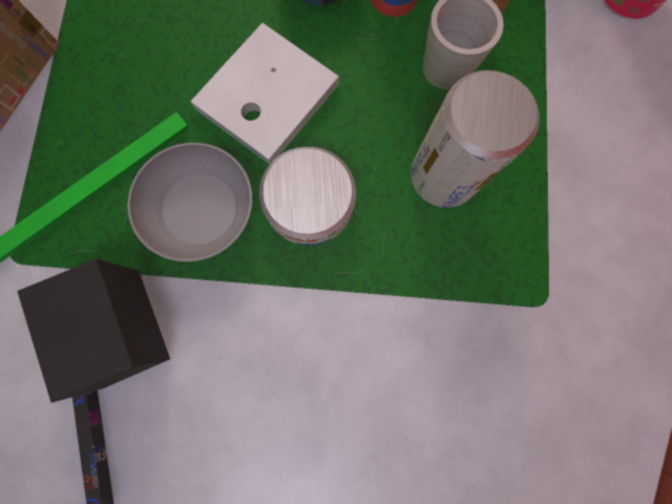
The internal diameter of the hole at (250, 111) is 1.9cm.
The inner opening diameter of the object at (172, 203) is 10.3cm.
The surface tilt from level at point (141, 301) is 90 deg.
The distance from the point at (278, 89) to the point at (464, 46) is 19.0cm.
